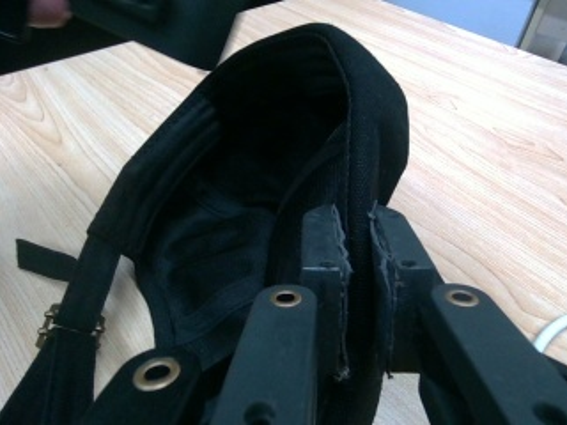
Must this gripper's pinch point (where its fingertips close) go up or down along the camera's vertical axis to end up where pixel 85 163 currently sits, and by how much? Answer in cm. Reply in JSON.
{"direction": "up", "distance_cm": 4.1}

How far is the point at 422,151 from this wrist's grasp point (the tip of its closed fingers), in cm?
21.5

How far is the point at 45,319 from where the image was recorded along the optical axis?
0.20m

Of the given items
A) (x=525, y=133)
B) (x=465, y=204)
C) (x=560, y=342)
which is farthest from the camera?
(x=525, y=133)

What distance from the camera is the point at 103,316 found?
204 millimetres

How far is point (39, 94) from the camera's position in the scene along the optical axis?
1.164 feet

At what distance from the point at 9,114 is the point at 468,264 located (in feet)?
1.21

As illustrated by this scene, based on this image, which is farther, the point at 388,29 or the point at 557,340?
the point at 388,29

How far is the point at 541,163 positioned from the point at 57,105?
1.317 ft

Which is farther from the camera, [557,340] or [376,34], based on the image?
[376,34]

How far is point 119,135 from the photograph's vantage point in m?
0.31

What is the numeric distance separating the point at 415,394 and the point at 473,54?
1.315 feet

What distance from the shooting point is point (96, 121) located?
0.33 m

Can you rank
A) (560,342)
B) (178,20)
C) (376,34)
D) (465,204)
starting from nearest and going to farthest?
1. (178,20)
2. (560,342)
3. (465,204)
4. (376,34)

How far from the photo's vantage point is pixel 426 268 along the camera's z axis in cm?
7.3

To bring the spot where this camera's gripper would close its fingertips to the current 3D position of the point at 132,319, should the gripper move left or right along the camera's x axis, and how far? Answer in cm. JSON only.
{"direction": "left", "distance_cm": 9.5}

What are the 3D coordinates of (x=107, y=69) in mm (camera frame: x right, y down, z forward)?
(-170, -139, 389)

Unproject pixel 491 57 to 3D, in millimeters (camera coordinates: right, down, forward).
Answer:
(239, -178, 420)

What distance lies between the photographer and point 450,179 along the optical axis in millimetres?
272

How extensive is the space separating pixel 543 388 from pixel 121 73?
16.43 inches

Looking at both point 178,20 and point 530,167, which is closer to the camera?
point 178,20

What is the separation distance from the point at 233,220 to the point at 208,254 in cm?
2.3

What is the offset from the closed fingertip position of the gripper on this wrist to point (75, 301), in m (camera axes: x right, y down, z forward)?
(-0.117, 0.036, 0.081)

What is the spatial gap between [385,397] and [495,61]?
401 mm

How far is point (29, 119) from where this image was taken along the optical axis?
0.33 m

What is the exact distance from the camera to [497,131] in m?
0.32

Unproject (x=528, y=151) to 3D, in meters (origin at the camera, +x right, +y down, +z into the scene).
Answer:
(0.200, -0.050, 0.297)
